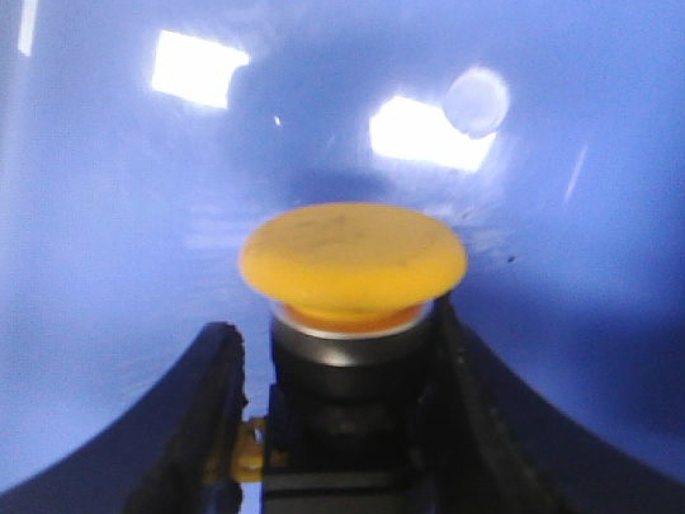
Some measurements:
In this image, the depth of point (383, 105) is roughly 143 mm.
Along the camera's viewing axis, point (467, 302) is 157 mm out.
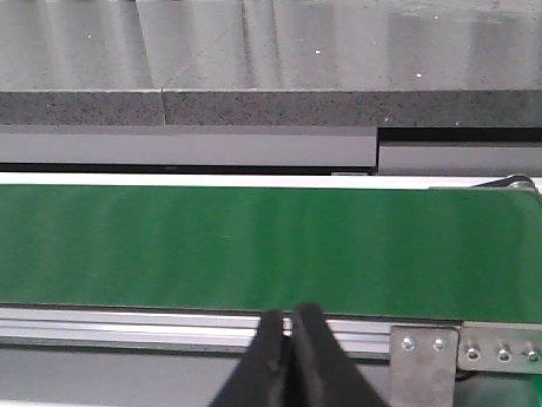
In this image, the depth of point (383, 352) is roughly 301 mm.
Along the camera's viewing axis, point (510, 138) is 563 mm out.
